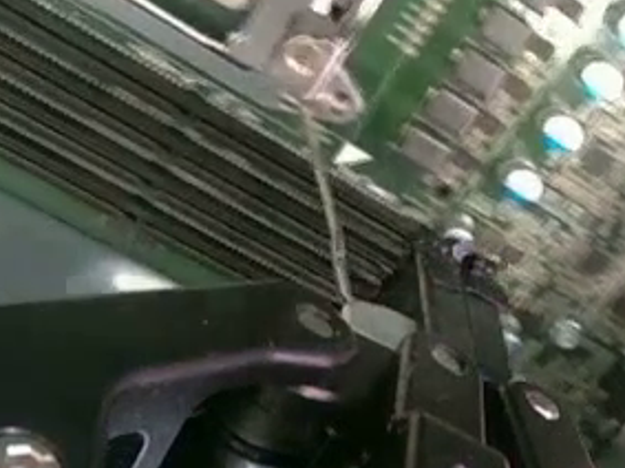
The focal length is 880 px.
- Compare the depth of the point at (191,107) and the point at (138,394). Which is farther?
- the point at (191,107)
- Need to know the nearer one: the point at (462,435) or the point at (590,301).
- the point at (462,435)
- Can you estimate how far the point at (462,435) is from the point at (138,394)? A rough figure will do.
- 0.04 metres
- Is distance camera to the point at (621,107) smaller than 0.3 metres? (yes/no)
- yes
- Between the point at (191,107) and the point at (590,301), how far is it? A rough figure will do.
- 0.11 metres
- What is the depth value of the point at (118,91)? A rough figure will do.
- 0.21 metres
- What's the length of the vector from the point at (316,149) to the point at (621,107)? A rough figure will do.
- 0.07 metres
- Is the gap between the camera and the point at (316,149) smaller than 0.3 metres? (yes/no)
- yes
